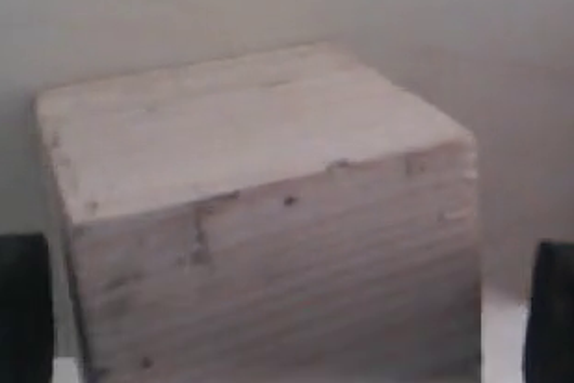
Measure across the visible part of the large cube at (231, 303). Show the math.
Real size ≈ 5.1 cm
Edge pixels: (79, 330), (478, 260)
Apparent size = √((478 − 79)² + (330 − 260)²) = 405 px
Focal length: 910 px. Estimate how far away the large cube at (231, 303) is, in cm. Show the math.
Distance = focal length × real size / apparent size = 910 × 5.1 / 405 = 11.5 cm
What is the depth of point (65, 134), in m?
0.125
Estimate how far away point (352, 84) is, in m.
0.137
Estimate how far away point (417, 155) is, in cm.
11.2
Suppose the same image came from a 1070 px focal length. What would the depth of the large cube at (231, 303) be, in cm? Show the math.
Distance = focal length × real size / apparent size = 1070 × 5.1 / 405 = 13.5 cm
